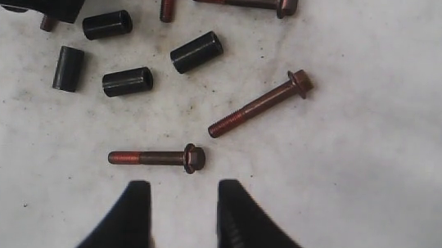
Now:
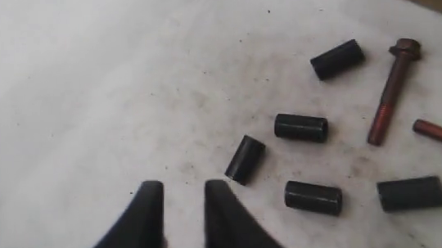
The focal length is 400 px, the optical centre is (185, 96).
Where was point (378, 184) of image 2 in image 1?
[171, 52]
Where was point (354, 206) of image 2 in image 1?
[162, 78]
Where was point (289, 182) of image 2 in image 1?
[104, 76]
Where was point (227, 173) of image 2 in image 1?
[54, 86]
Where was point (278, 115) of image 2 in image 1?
[84, 20]
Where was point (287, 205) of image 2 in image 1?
[109, 95]
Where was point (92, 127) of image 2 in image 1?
out of view
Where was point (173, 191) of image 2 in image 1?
[15, 119]
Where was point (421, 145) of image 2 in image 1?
[200, 10]
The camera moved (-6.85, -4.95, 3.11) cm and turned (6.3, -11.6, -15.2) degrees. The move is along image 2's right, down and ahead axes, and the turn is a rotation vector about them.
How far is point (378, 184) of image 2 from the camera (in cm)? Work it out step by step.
Match in image 1: (171, 52)
Lens distortion: small
Without the rotation = (171, 52) rotated by (-6.3, 11.6, 15.2) degrees = (258, 104)
Disparity in x = 258 - 378 = -120 px
Pixels from centre = 258 - 185 = 73 px
Depth = (focal length · move right - pixels from centre · move ahead) / disparity = (400 · (-6.85) - 73 · 3.11) / (-120) = (-2740 - 227.03) / (-120) = -2967.03 / (-120) = 24.7 cm
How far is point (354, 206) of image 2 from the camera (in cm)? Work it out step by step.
Match in image 1: (162, 78)
Lens distortion: small
Without the rotation = (162, 78) rotated by (-6.3, 11.6, 15.2) degrees = (242, 127)
Disparity in x = 242 - 354 = -112 px
Pixels from centre = 242 - 185 = 57 px
Depth = (focal length · move right - pixels from centre · move ahead) / disparity = (400 · (-6.85) - 57 · 3.11) / (-112) = (-2740 - 177.27) / (-112) = -2917.27 / (-112) = 26.0 cm
